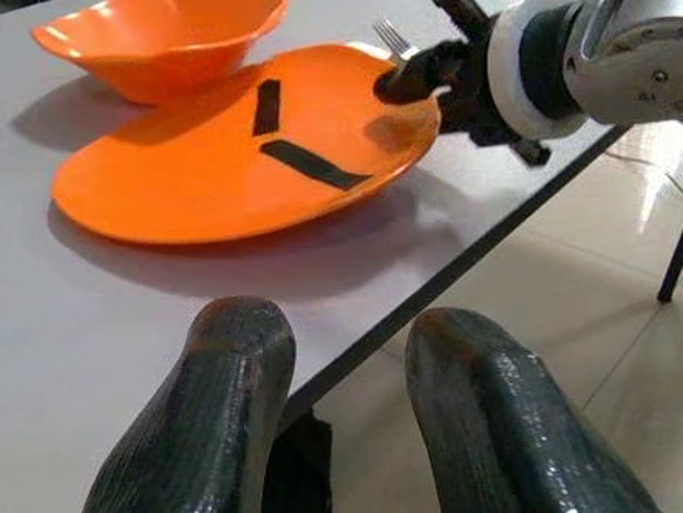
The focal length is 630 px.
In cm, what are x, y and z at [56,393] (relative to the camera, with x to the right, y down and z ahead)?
(-11.0, 5.3, 23.3)

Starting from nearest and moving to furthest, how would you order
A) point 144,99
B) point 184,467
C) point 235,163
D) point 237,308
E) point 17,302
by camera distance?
point 184,467 → point 237,308 → point 17,302 → point 235,163 → point 144,99

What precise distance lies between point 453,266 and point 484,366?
0.222 meters

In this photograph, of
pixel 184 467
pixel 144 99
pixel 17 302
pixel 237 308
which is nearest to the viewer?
pixel 184 467

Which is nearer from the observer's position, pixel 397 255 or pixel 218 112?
pixel 397 255

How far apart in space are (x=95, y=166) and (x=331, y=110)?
0.149 m

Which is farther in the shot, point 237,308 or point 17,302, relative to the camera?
point 17,302

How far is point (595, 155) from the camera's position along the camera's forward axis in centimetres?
39.4

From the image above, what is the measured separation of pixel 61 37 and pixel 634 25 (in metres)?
0.387

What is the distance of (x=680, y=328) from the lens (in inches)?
46.02

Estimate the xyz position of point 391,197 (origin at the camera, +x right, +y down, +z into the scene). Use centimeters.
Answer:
(2.6, -3.1, 33.7)

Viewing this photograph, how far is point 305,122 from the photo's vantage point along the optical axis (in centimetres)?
39.0

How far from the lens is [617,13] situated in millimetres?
233

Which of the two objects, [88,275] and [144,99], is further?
[144,99]

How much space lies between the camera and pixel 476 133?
0.312 metres

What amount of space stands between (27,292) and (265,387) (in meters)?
0.248

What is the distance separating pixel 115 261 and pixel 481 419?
0.858 feet

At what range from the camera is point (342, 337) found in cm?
25.4

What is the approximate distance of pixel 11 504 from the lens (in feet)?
0.639

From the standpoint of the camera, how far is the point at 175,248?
305 mm

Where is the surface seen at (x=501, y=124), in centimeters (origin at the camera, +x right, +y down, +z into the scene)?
(7.3, -6.0, 29.5)

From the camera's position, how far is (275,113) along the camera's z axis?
16.03 inches

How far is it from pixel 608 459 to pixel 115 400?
0.665ft
